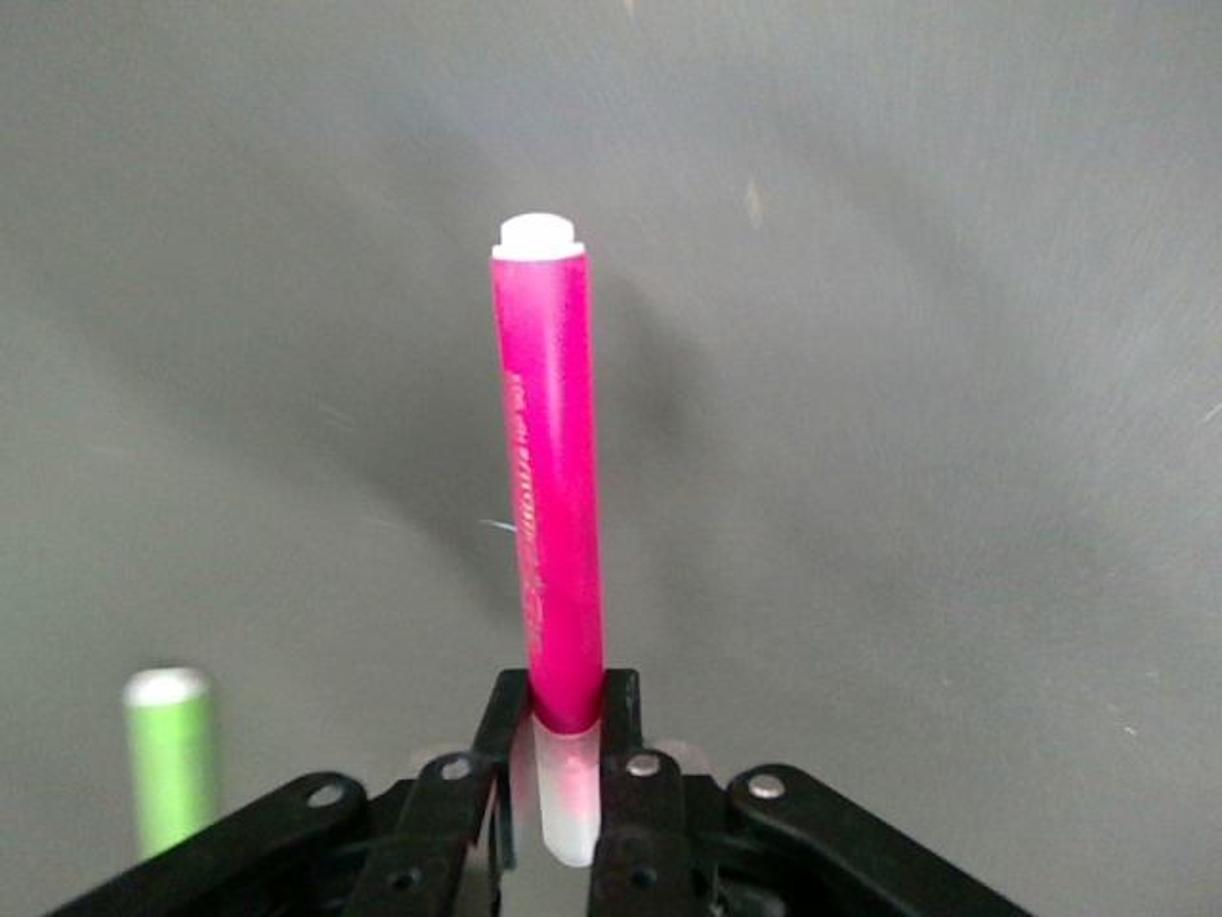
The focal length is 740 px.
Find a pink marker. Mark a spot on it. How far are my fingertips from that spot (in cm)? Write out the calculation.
Where the fingertips would meet: at (570, 746), depth ~ 16.4 cm
Pink marker: at (550, 554), depth ~ 12.6 cm
Ahead = object depth - fingertip depth = 12.6 - 16.4 = -3.8 cm
Right of the fingertips ~ -0.1 cm
Down from the fingertips ~ -4.7 cm
Distance = sqrt(ahead**2 + right**2 + down**2) = sqrt((-3.8)**2 + (-0.1)**2 + (-4.7)**2) = 6.0 cm
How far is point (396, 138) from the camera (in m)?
0.179
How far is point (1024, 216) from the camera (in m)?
0.159
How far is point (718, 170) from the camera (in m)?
0.167
